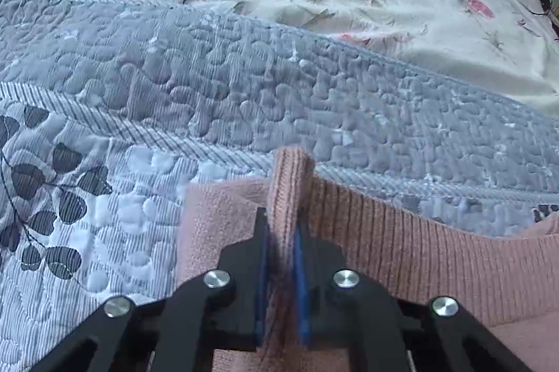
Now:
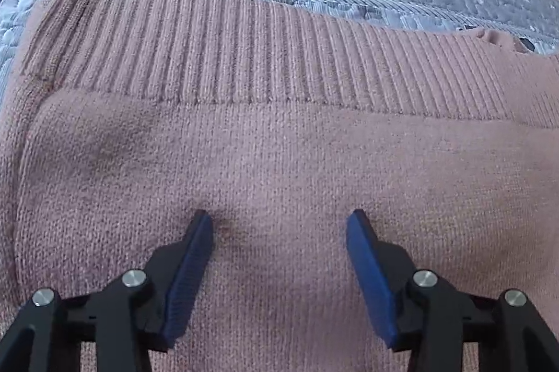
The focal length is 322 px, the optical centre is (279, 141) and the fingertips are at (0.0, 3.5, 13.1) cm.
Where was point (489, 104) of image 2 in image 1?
[550, 296]
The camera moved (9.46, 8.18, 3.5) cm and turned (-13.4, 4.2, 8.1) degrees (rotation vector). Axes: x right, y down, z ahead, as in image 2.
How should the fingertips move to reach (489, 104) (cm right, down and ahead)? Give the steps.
Match in image 1: (550, 296)
Lens distortion: too large to triangulate
Depth ≈ 18.3 cm
Right of the camera ≈ 14.2 cm
Down from the camera ≈ -2.5 cm
From the fingertips = (right, down, depth) − fingertips = (14.2, -2.5, 18.3) − (0.0, 3.5, 13.1) = (14.2, -6.0, 5.2) cm
Between the fingers? no
